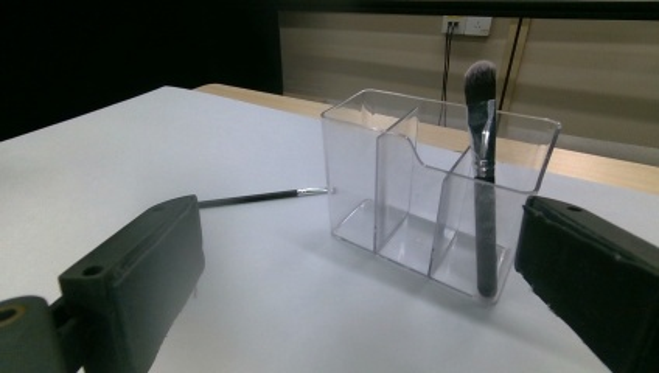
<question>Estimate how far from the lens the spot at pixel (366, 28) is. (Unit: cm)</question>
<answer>The distance from the camera to the spot at pixel (366, 28) comes out to 142.9 cm.</answer>
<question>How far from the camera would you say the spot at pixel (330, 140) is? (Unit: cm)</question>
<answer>The distance from the camera to the spot at pixel (330, 140) is 21.8 cm.</answer>
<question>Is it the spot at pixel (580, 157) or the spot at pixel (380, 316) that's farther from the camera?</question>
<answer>For the spot at pixel (580, 157) versus the spot at pixel (380, 316), the deeper object is the spot at pixel (580, 157).</answer>
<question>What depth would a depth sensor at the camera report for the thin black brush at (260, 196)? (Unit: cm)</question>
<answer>The thin black brush at (260, 196) appears at a camera distance of 31.2 cm.</answer>
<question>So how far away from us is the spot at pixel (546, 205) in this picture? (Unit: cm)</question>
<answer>The spot at pixel (546, 205) lies at roughly 8.0 cm from the camera.</answer>
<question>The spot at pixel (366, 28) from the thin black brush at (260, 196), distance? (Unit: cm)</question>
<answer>distance from the spot at pixel (366, 28) to the thin black brush at (260, 196) is roughly 132.5 cm</answer>
